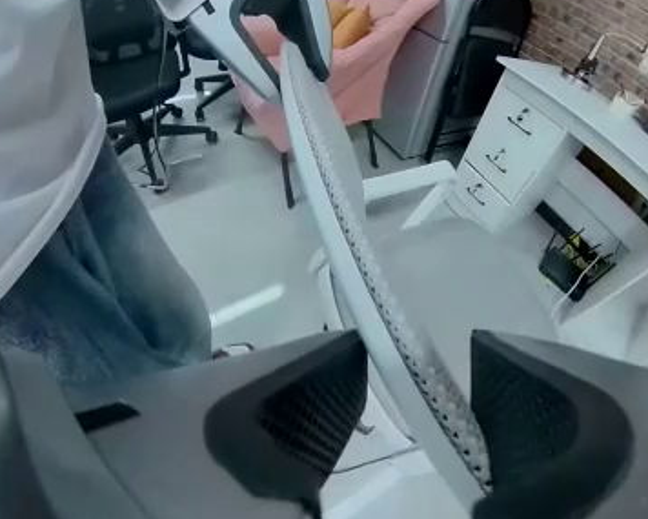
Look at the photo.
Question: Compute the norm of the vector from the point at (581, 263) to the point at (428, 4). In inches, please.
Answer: 56.6 inches

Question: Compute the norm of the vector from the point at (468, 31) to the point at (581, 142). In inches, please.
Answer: 28.0 inches

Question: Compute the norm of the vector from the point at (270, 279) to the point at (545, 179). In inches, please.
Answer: 47.2 inches

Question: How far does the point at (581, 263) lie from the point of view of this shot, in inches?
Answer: 39.4 inches

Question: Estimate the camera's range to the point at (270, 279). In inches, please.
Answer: 42.4 inches

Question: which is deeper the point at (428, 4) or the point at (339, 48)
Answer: The point at (339, 48)

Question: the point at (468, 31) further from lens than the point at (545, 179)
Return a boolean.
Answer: False

